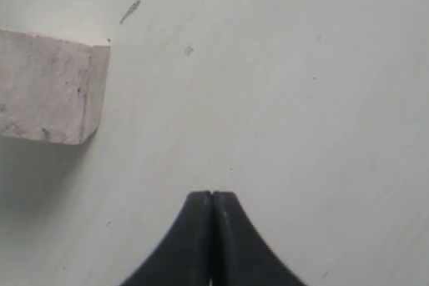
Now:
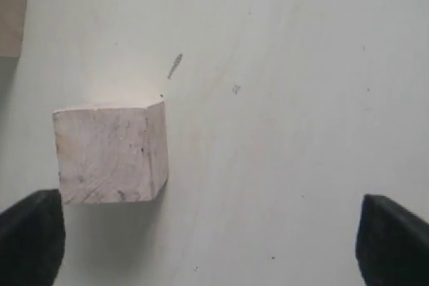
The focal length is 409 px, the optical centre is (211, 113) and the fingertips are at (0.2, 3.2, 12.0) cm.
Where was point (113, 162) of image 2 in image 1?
[43, 97]
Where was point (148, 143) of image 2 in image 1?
[86, 85]
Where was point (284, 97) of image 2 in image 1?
[233, 70]
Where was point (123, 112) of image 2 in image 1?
[65, 44]
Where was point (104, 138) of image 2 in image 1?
[38, 69]
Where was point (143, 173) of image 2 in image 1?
[75, 115]
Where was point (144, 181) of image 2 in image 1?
[74, 124]
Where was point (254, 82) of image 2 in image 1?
[208, 48]
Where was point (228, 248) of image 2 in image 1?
[146, 207]
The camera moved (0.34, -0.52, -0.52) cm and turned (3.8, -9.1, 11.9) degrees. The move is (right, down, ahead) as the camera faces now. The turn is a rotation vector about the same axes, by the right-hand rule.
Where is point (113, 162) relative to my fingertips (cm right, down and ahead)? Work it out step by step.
In image 1: (43, 97)
Lens distortion: small
Without the rotation = (43, 97) rotated by (-3.8, 9.1, -11.9) degrees = (117, 151)
Disparity in y = 151 - 162 = -11 px
Pixels from centre = 151 - 113 = 38 px
Depth = (focal length * move down - pixels from centre * move ahead) / disparity = (409 * (-0.52) - 38 * (-0.52)) / (-11) = (-212.68 - (-19.76)) / (-11) = -192.92 / (-11) = 17.5 cm
Right of the camera = (x - centre x) * depth / focal length = (113 - 211) * 17.5 / 409 = -4.2 cm
Down from the camera = (y - centre y) * depth / focal length = (162 - 113) * 17.5 / 409 = 2.1 cm
Offset = (right, down, depth) - fingertips = (-4.2, 2.1, 17.5) - (0.2, 3.2, 12.0) = (-4.4, -1.1, 5.5) cm
Between the fingers? no
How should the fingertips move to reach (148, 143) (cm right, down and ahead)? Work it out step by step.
In image 1: (86, 85)
Lens distortion: small
Without the rotation = (86, 85) rotated by (-3.8, 9.1, -11.9) degrees = (154, 131)
Disparity in y = 131 - 143 = -12 px
Pixels from centre = 131 - 113 = 18 px
Depth = (focal length * move down - pixels from centre * move ahead) / disparity = (409 * (-0.52) - 18 * (-0.52)) / (-12) = (-212.68 - (-9.36)) / (-12) = -203.32 / (-12) = 16.9 cm
Right of the camera = (x - centre x) * depth / focal length = (148 - 211) * 16.9 / 409 = -2.6 cm
Down from the camera = (y - centre y) * depth / focal length = (143 - 113) * 16.9 / 409 = 1.2 cm
Offset = (right, down, depth) - fingertips = (-2.6, 1.2, 16.9) - (0.2, 3.2, 12.0) = (-2.8, -2.0, 4.9) cm
Between the fingers? no
